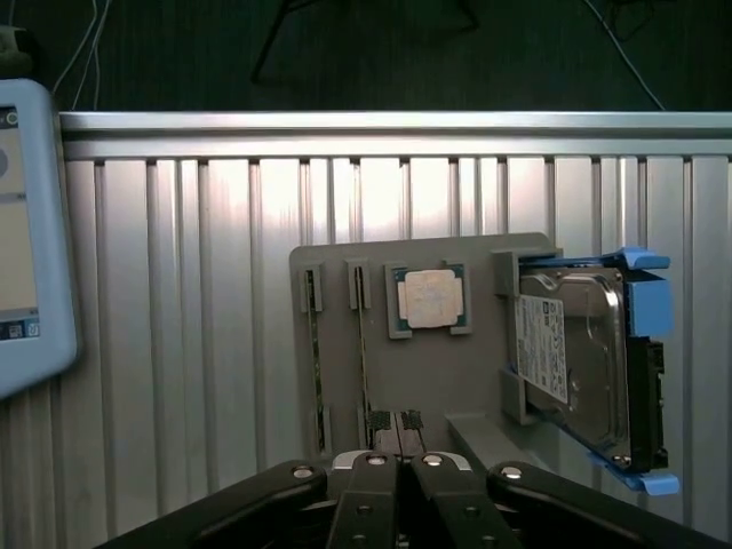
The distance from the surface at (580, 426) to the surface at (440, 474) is 185 millimetres.
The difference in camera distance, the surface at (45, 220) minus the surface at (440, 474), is 214 millimetres.
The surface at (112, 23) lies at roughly 1165 millimetres from the camera.
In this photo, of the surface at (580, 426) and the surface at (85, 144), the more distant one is the surface at (85, 144).
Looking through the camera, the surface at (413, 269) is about 349 millimetres away.
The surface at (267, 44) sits 1117 millimetres from the camera.
